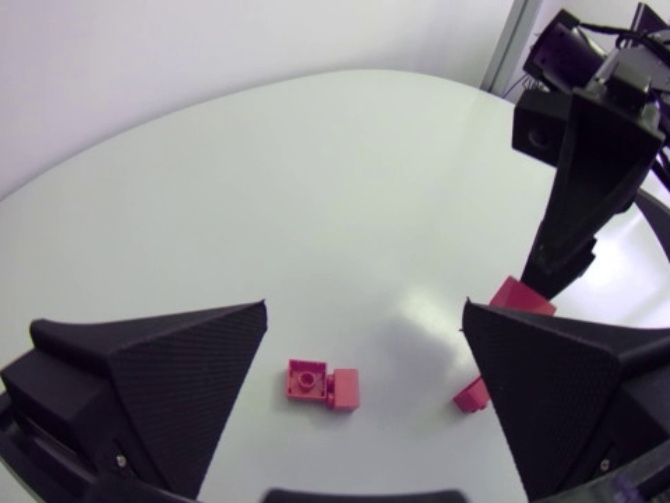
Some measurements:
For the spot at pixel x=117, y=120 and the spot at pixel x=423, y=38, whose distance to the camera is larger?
The spot at pixel x=423, y=38

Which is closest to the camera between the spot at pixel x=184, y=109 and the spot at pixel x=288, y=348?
The spot at pixel x=288, y=348

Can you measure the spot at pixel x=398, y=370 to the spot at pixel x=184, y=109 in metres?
0.544 metres

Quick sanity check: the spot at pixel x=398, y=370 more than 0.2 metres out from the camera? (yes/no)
Yes

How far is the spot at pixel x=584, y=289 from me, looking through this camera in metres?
0.346 metres

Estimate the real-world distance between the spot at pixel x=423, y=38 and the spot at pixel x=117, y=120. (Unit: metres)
0.811 metres

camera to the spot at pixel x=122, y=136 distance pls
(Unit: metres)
0.436 metres

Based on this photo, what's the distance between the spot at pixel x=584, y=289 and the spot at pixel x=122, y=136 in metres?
0.774 metres

